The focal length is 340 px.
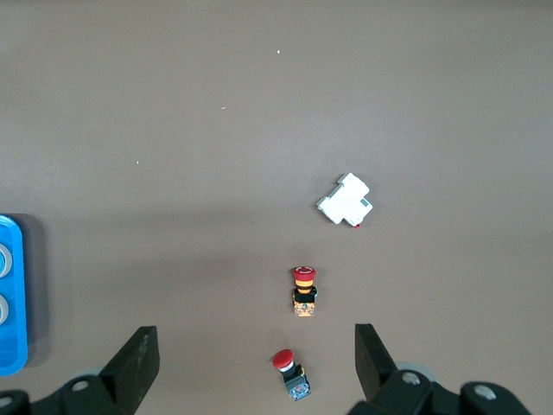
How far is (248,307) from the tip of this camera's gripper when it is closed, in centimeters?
43.0

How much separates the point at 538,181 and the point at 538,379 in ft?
1.186

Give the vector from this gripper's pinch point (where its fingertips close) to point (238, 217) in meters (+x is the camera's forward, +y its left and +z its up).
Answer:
(0.400, 0.056, 0.045)

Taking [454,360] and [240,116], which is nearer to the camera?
[240,116]

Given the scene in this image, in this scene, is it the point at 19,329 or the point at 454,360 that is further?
the point at 454,360

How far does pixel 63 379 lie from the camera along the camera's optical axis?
0.576m

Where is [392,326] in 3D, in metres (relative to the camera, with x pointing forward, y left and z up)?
(0.589, -0.202, -0.208)

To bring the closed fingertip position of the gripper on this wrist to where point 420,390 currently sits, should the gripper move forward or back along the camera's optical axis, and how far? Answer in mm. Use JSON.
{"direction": "back", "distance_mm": 66}

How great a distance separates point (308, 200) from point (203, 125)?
21.2cm

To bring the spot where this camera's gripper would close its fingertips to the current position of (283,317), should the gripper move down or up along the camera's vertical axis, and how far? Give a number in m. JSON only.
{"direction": "down", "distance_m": 0.130}

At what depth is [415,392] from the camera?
97mm

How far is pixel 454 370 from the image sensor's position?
60.0cm

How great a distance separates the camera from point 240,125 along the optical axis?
21.67 inches

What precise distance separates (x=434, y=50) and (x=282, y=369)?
1.935 feet

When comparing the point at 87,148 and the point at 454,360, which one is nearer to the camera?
the point at 87,148

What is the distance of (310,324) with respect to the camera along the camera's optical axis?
584mm

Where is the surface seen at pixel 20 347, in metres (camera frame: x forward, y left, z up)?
(0.535, 0.417, -0.224)

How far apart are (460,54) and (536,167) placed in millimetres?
235

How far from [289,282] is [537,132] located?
19.64 inches

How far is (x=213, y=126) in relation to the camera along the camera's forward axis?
1.801ft

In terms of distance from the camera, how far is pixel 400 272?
58.2 centimetres

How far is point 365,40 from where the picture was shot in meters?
0.545

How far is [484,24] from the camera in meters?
0.549

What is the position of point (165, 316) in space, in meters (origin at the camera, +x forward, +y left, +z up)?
(0.573, 0.195, -0.184)

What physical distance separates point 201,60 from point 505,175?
54.9 cm
